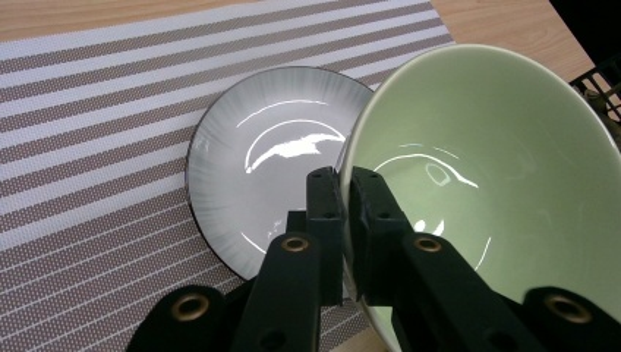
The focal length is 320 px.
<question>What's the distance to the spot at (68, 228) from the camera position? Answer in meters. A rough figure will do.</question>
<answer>0.21 m.</answer>
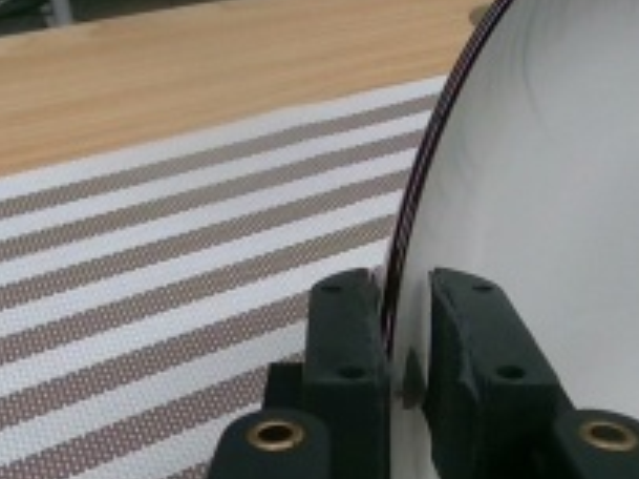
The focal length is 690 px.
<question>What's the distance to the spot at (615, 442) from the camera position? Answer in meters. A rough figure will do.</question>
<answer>0.07 m.</answer>
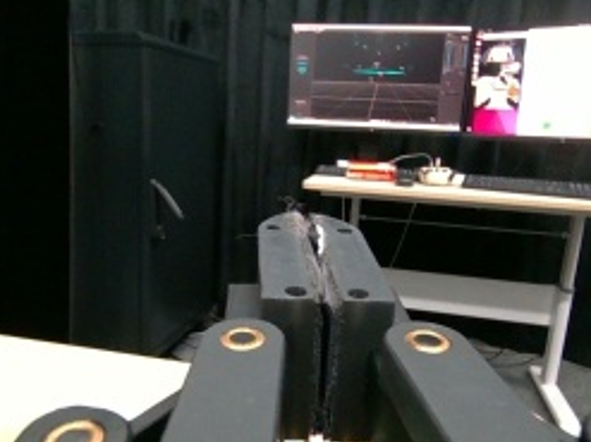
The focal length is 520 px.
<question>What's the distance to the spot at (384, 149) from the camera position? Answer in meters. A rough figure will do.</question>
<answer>2.00 m.</answer>
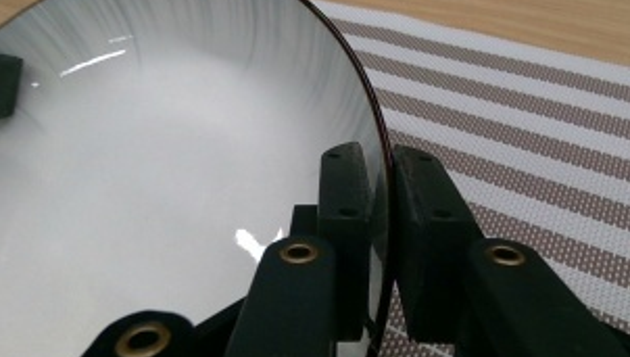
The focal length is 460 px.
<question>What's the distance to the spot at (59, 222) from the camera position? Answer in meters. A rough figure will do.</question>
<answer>0.16 m.</answer>
